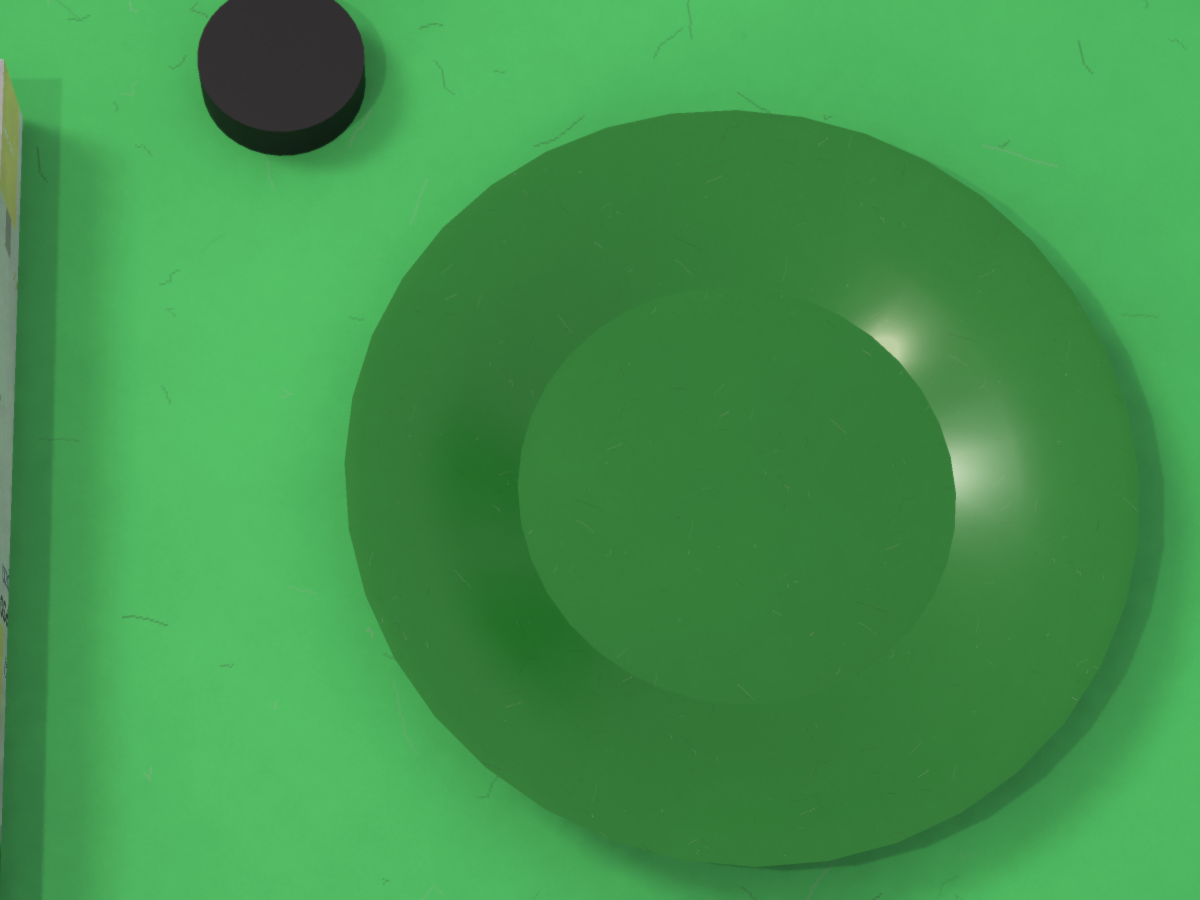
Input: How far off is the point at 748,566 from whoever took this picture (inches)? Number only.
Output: 21.8
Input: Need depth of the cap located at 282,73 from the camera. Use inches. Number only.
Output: 22.7
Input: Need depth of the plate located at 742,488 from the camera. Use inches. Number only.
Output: 22.1
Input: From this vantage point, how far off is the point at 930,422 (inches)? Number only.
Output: 22.4
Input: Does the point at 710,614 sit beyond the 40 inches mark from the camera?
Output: no
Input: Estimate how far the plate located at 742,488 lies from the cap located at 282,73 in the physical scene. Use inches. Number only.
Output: 5.4
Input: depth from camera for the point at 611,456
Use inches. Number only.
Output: 22.1
